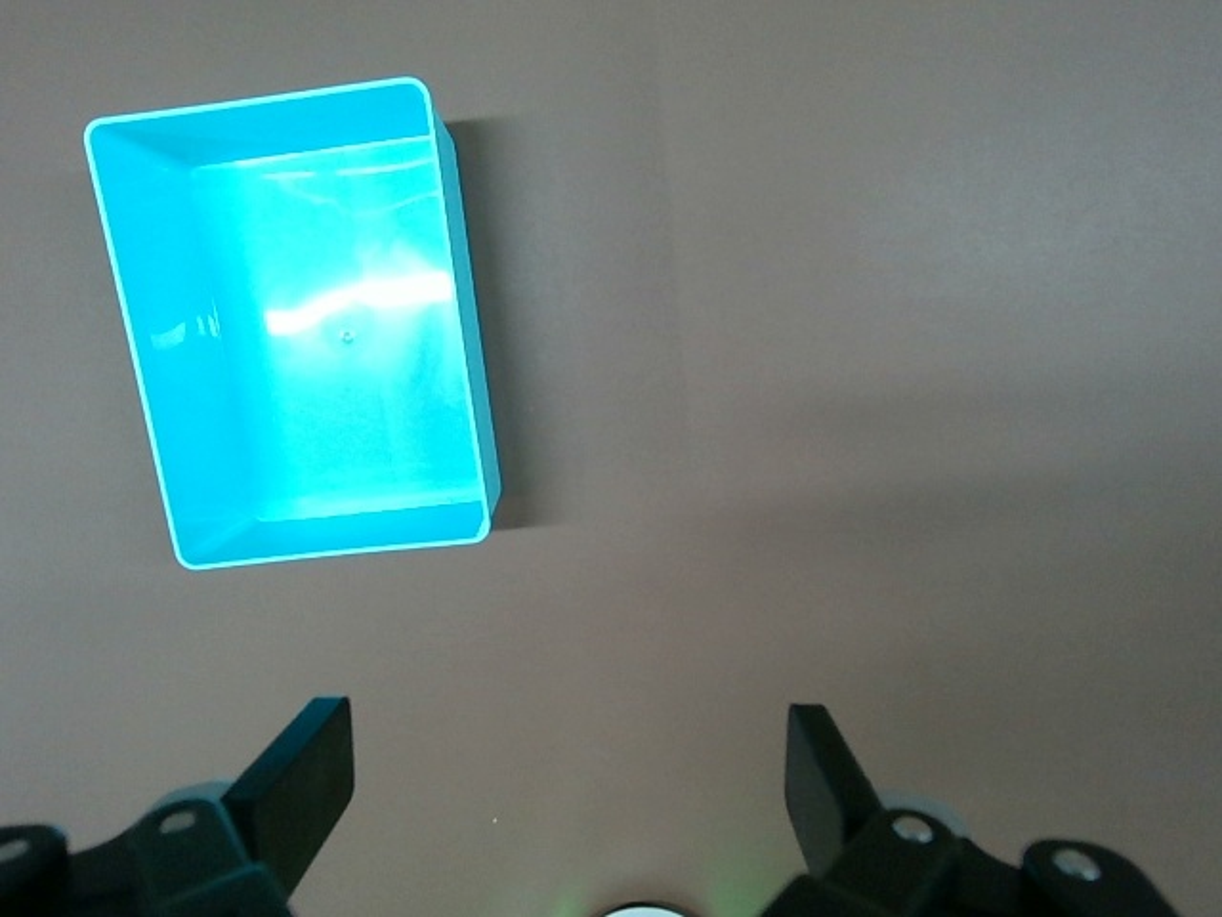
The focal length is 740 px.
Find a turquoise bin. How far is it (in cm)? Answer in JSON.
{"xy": [134, 344], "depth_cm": 52.5}
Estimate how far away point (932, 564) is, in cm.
63.8
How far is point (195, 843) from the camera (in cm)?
10.2
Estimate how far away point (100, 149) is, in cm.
50.6
